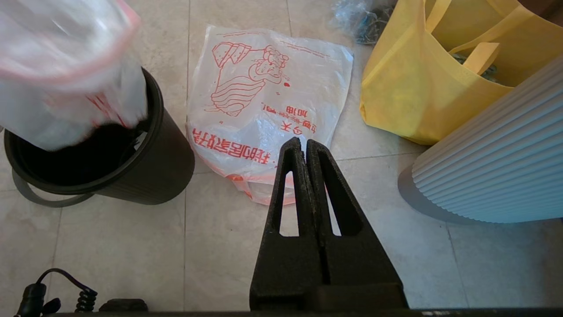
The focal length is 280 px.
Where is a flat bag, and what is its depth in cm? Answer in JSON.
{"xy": [268, 101], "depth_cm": 59.4}
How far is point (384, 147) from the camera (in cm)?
67.5
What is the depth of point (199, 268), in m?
0.604
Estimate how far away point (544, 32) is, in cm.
41.1
